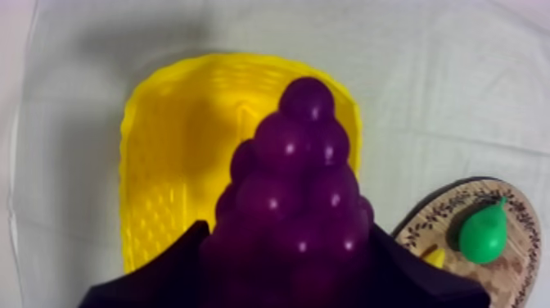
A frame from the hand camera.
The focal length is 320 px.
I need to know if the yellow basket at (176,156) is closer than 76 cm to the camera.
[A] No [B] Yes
B

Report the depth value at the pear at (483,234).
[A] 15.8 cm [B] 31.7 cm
B

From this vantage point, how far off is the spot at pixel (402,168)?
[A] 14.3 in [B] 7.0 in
A

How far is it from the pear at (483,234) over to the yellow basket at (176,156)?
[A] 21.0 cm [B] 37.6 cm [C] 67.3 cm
B

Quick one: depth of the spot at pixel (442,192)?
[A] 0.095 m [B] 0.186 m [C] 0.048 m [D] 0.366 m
D

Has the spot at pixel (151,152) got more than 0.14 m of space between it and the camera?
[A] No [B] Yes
B

